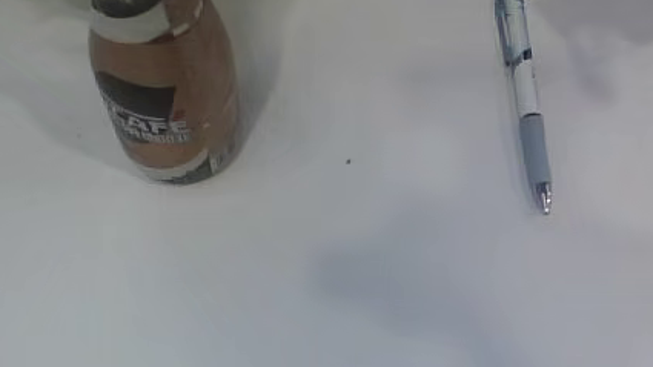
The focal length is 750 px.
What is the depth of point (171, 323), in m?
0.353
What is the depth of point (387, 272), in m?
0.374
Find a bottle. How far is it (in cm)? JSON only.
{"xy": [160, 43], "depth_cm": 27.7}
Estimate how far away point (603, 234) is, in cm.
39.5
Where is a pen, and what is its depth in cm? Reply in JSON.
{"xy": [512, 19], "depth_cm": 41.8}
